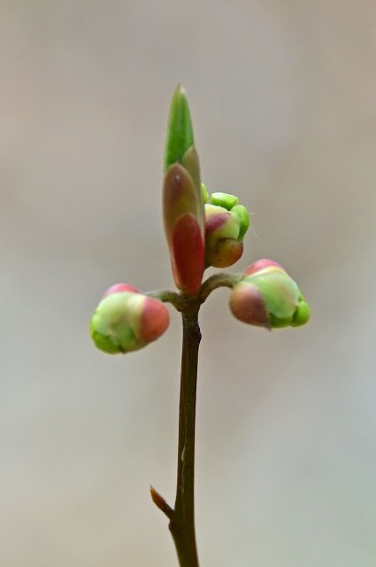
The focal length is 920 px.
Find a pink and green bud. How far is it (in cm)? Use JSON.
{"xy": [184, 198], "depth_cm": 7.1}
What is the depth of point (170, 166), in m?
0.07
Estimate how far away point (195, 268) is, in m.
0.07
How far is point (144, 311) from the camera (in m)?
0.07
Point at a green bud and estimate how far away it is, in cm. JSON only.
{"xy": [178, 128], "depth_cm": 7.0}
